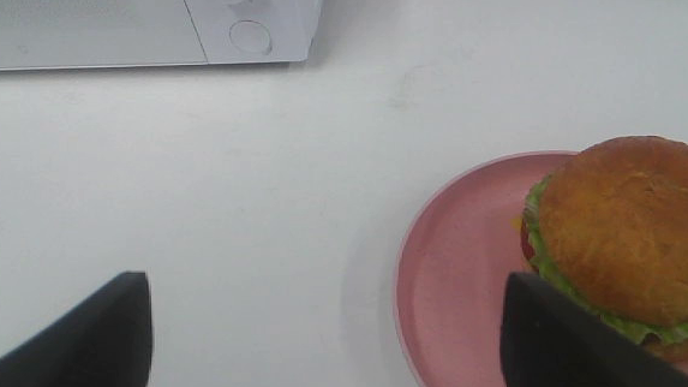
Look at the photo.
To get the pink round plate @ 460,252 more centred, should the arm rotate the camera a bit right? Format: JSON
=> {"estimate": "yes"}
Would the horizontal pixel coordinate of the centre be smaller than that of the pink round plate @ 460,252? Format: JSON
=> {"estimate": "yes"}
